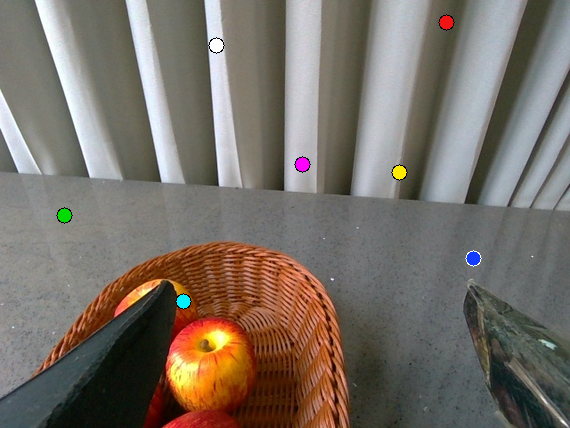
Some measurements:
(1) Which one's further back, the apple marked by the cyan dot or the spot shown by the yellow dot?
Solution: the spot shown by the yellow dot
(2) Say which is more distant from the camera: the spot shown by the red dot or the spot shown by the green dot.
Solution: the spot shown by the green dot
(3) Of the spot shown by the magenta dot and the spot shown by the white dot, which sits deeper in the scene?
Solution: the spot shown by the magenta dot
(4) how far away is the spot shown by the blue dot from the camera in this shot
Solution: 51.6 centimetres
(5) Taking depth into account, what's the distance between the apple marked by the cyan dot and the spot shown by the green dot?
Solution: 41.5 centimetres
